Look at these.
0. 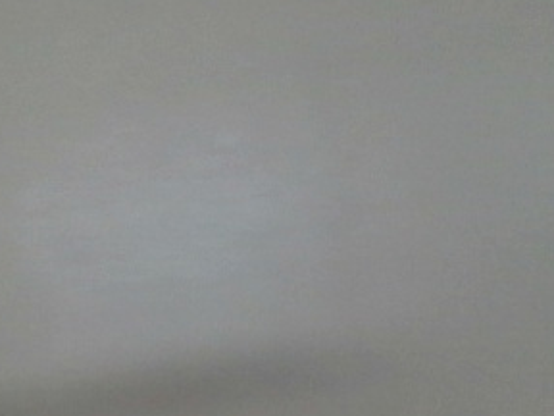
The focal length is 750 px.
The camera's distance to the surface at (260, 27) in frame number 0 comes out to 0.53 metres.
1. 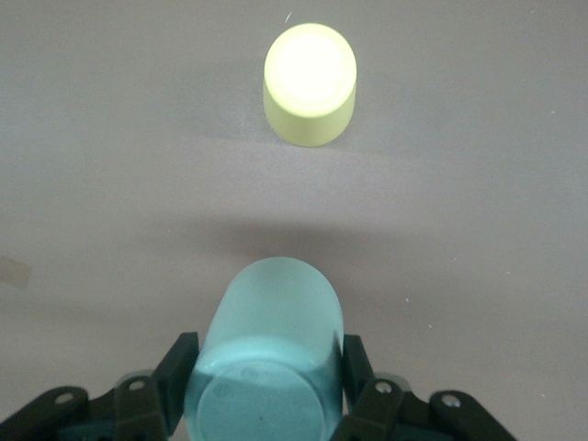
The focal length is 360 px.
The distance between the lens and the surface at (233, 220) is 0.31 metres.
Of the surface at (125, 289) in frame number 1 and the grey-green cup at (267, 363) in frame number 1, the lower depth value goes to the grey-green cup at (267, 363) in frame number 1.
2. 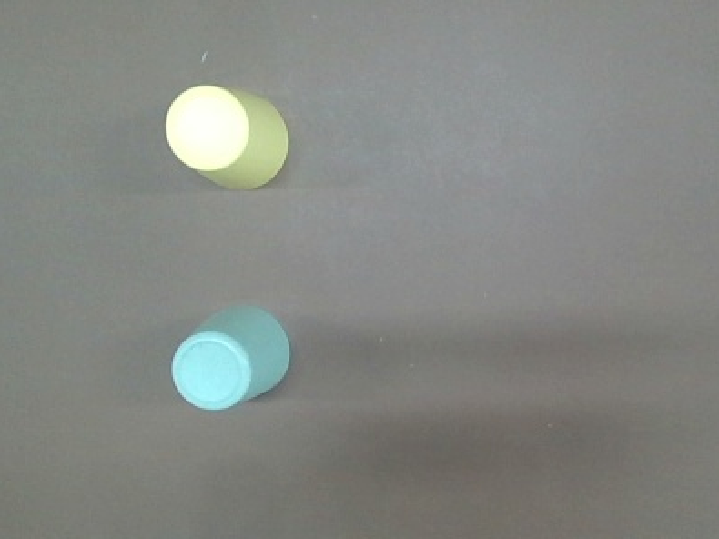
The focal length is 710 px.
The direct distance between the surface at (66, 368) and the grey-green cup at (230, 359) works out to 0.19 metres.
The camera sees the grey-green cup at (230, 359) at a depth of 0.49 metres.
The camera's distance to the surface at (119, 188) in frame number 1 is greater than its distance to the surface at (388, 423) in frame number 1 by 0.21 metres.
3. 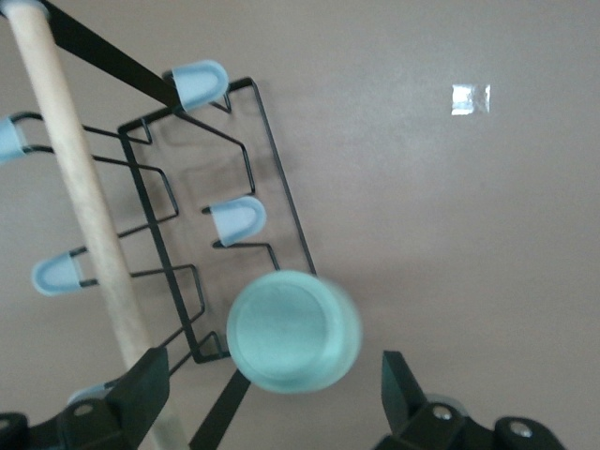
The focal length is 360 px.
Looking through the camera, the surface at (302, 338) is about 0.22 metres away.
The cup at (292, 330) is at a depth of 0.22 metres.
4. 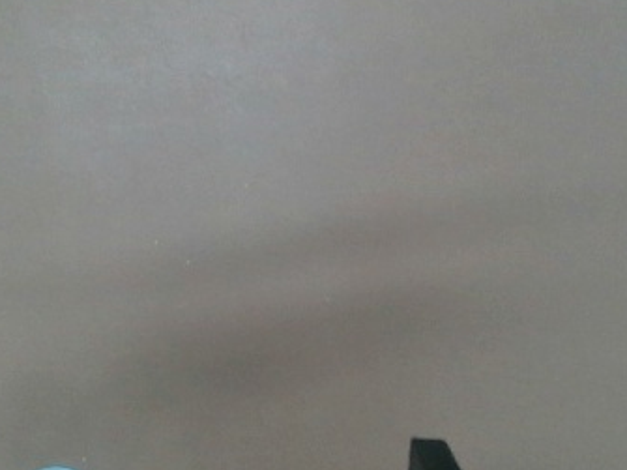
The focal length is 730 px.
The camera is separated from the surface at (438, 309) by 0.65 metres.
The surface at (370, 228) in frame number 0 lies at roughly 0.52 metres from the camera.
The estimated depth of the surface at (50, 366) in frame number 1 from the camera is 0.32 metres.
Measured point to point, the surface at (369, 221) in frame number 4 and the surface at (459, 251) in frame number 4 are 0.08 metres apart.
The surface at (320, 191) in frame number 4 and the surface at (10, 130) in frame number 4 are 0.27 metres apart.
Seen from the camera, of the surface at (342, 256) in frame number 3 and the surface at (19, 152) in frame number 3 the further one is the surface at (342, 256) in frame number 3.
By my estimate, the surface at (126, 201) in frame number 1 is 0.31 metres from the camera.
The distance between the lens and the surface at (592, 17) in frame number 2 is 0.54 metres.
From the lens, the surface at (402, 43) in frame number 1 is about 0.29 metres away.
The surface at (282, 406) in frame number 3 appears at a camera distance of 0.34 metres.
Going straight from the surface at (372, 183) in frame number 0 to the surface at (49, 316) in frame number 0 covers 0.24 metres.
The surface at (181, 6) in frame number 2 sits 0.57 metres from the camera.
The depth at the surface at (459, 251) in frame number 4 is 0.64 metres.
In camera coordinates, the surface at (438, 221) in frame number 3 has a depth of 0.31 metres.
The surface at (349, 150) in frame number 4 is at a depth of 0.62 metres.
